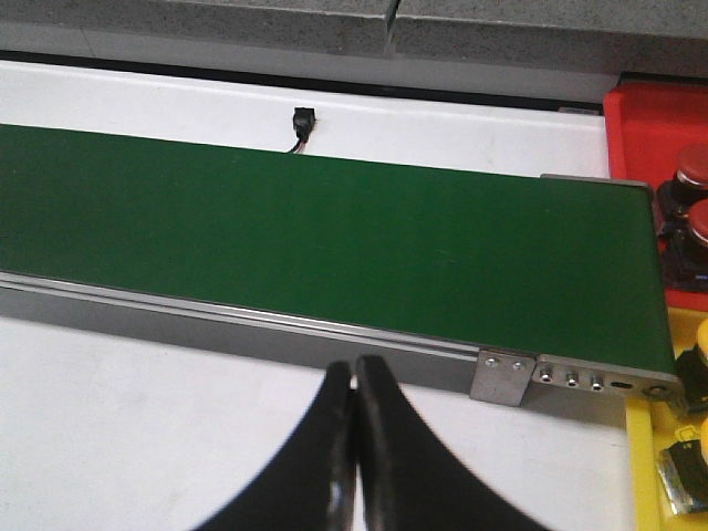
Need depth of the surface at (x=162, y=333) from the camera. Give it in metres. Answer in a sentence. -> In camera coordinates, the surface at (x=162, y=333) has a depth of 0.407 metres.
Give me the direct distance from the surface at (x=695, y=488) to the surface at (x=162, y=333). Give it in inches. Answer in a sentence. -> In the real scene, the surface at (x=695, y=488) and the surface at (x=162, y=333) are separated by 14.0 inches, point to point.
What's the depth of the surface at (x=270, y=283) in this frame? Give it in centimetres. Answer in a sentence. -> From where the picture was taken, the surface at (x=270, y=283) is about 36.4 centimetres away.
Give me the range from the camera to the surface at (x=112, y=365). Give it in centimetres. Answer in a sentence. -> The surface at (x=112, y=365) has a depth from the camera of 41.4 centimetres.
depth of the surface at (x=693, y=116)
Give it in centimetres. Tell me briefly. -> The depth of the surface at (x=693, y=116) is 51.7 centimetres.
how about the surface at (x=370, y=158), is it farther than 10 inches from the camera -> yes
